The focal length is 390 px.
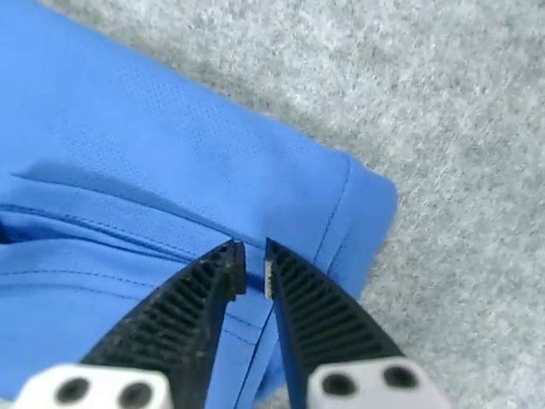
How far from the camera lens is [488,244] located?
156 mm

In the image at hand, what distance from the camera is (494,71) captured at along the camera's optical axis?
138 mm

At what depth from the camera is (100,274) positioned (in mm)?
129

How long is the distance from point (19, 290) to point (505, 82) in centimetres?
18.3

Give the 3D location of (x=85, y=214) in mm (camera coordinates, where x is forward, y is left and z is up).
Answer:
(125, 59, -5)

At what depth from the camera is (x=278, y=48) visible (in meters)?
0.13

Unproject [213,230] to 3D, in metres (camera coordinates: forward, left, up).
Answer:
(0.130, 0.018, -0.010)

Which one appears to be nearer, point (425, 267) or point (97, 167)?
point (97, 167)

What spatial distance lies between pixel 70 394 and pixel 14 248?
0.07 m

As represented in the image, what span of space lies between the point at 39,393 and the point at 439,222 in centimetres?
13.8

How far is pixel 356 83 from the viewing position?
0.13 meters

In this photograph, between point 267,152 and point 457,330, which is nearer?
point 267,152

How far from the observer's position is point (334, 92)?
5.24 inches

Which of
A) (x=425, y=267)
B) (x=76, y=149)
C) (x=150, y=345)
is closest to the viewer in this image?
(x=150, y=345)

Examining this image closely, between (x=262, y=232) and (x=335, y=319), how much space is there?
0.04 metres

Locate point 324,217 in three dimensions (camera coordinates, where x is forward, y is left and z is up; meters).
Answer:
(0.130, -0.019, -0.006)

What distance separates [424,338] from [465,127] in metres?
0.09

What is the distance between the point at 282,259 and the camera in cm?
12.1

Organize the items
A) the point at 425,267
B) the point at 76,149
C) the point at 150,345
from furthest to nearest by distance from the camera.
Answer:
the point at 425,267
the point at 76,149
the point at 150,345

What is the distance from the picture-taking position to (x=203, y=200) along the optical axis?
0.13 m

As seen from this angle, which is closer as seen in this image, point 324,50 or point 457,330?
point 324,50

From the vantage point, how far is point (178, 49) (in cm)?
12.5

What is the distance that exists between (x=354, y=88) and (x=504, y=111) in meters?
0.06
